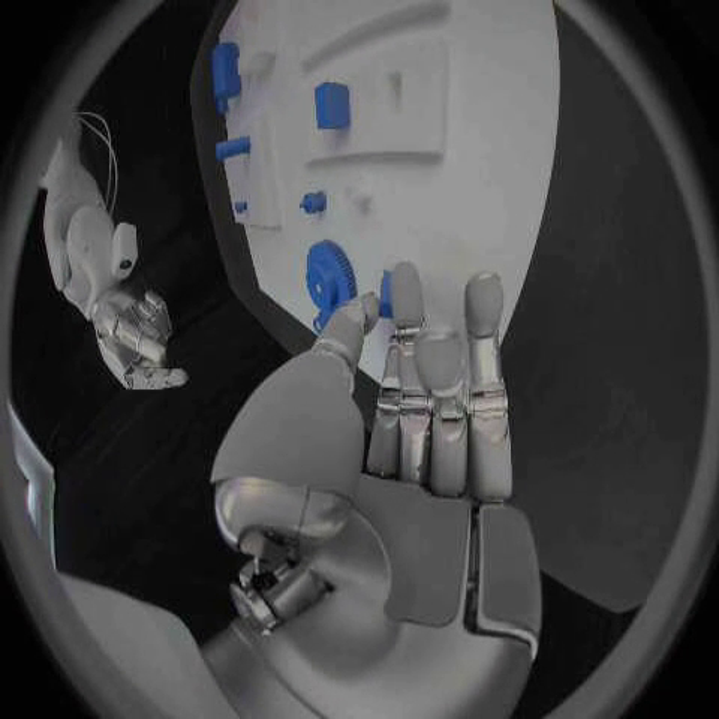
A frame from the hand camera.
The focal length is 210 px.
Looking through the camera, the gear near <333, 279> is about 0.183 m away.
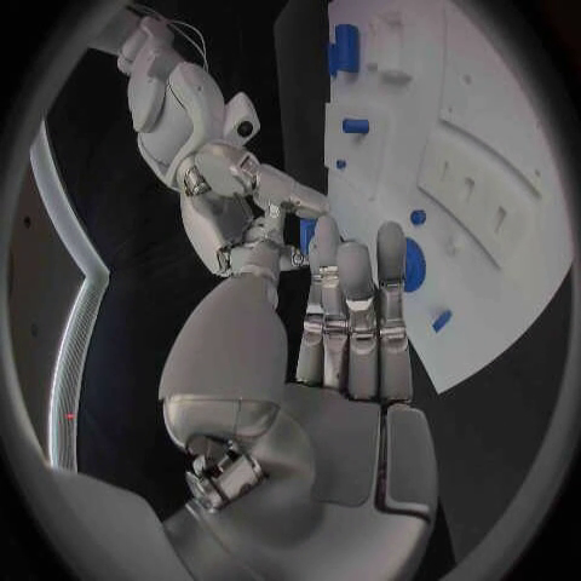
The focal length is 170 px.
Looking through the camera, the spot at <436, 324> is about 0.141 m away.
